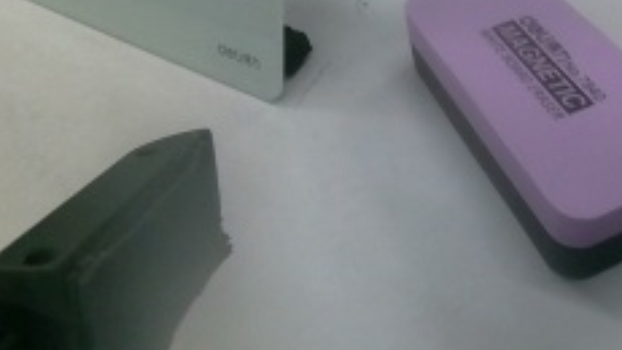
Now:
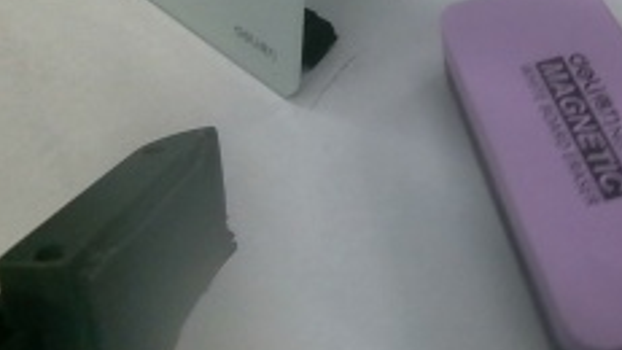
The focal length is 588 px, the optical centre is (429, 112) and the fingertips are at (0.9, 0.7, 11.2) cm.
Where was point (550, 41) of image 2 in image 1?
[502, 10]
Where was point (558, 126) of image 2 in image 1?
[520, 68]
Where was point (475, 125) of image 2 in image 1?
[447, 82]
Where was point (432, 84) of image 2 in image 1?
[402, 74]
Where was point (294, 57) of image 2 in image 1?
[277, 62]
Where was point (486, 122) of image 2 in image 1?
[457, 74]
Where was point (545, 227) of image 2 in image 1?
[522, 140]
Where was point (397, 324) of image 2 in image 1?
[399, 264]
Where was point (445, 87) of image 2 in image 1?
[414, 72]
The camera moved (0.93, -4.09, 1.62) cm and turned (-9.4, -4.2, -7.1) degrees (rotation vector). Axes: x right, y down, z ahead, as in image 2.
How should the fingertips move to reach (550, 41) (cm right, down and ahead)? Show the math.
Match in image 1: (502, 10)
Lens distortion: small
With the camera's turn undone = (502, 10) rotated by (9.4, 4.2, 7.1) degrees = (569, -82)
Shift in y = -82 - 41 = -123 px
Pixels from centre = -82 - 112 = -194 px
Depth = (focal length * move down - pixels from centre * move ahead) / shift = (588 * (-4.09) - (-194) * 1.62) / (-123) = (-2404.92 - (-314.28)) / (-123) = -2090.64 / (-123) = 17.0 cm
Right of the camera = (x - centre x) * depth / focal length = (550 - 429) * 17.0 / 588 = 3.5 cm
Down from the camera = (y - centre y) * depth / focal length = (41 - 112) * 17.0 / 588 = -2.1 cm
From the fingertips = (right, down, depth) - fingertips = (3.5, -2.1, 17.0) - (0.9, 0.7, 11.2) = (2.6, -2.8, 5.8) cm
Is that point where the fingertips would close? no
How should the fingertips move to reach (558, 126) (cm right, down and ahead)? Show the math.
Match in image 1: (520, 68)
Lens distortion: small
With the camera's turn undone = (520, 68) rotated by (9.4, 4.2, 7.1) degrees = (579, -17)
Shift in y = -17 - 126 = -143 px
Pixels from centre = -17 - 112 = -129 px
Depth = (focal length * move down - pixels from centre * move ahead) / shift = (588 * (-4.09) - (-129) * 1.62) / (-143) = (-2404.92 - (-208.98)) / (-143) = -2195.94 / (-143) = 15.4 cm
Right of the camera = (x - centre x) * depth / focal length = (558 - 429) * 15.4 / 588 = 3.4 cm
Down from the camera = (y - centre y) * depth / focal length = (126 - 112) * 15.4 / 588 = 0.4 cm
From the fingertips = (right, down, depth) - fingertips = (3.4, 0.4, 15.4) - (0.9, 0.7, 11.2) = (2.5, -0.3, 4.2) cm
Is that point where the fingertips would close? no
